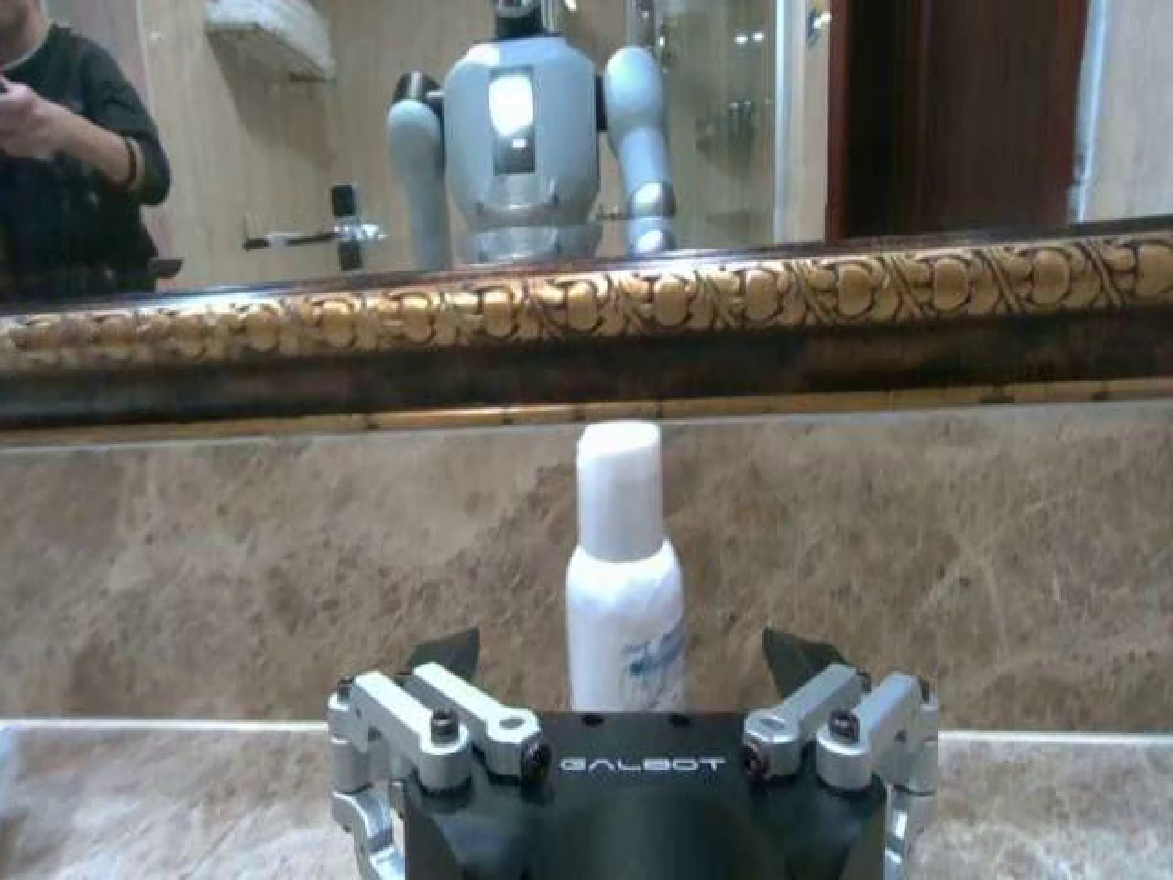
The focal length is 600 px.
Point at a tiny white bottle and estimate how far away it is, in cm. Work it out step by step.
Pixel: (622, 567)
Endpoints: (567, 565), (679, 565)
Size in the image = 679 - 567 = 112 px
True size ≈ 3.5 cm
Depth = focal length * true size / size in the image = 600 * 3.5 / 112 = 18.8 cm
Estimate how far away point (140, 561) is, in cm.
32.7
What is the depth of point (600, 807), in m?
0.115
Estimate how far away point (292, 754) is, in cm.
31.1
